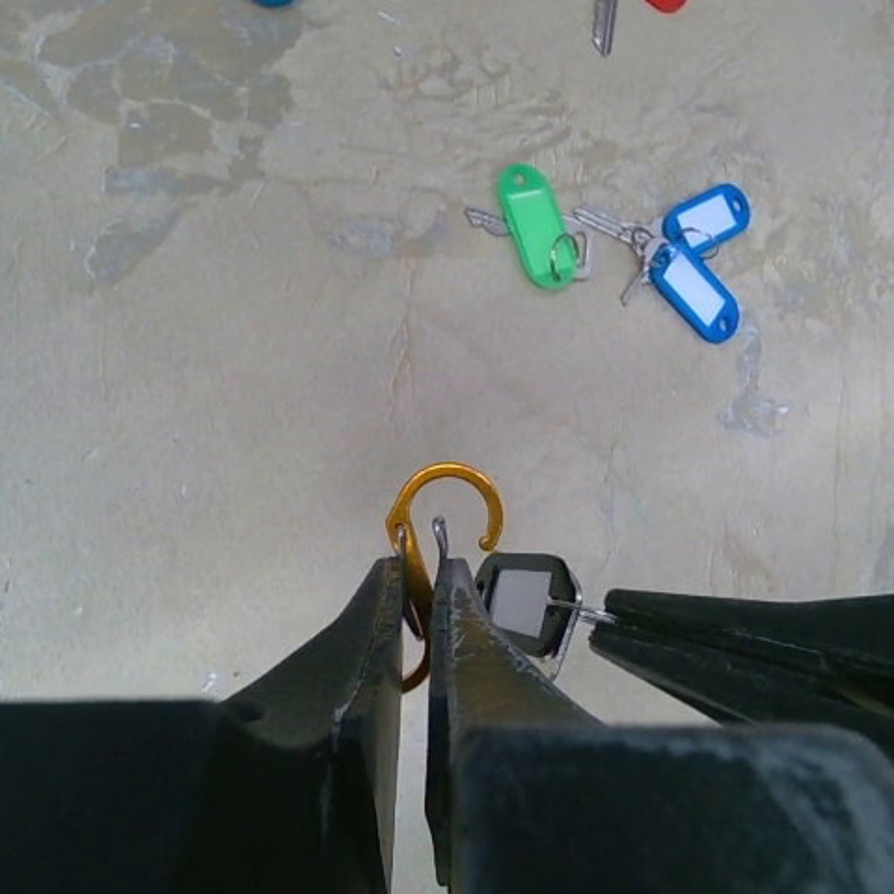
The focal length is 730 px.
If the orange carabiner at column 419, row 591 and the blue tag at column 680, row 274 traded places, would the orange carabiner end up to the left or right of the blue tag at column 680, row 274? right
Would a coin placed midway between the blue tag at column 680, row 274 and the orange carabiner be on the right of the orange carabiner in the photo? yes
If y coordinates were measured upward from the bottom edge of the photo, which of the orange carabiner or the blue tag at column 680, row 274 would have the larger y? the blue tag
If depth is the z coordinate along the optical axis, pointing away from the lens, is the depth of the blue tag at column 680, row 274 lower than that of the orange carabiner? no
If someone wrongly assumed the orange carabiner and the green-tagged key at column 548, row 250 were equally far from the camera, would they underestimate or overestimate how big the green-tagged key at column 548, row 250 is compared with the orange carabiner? underestimate
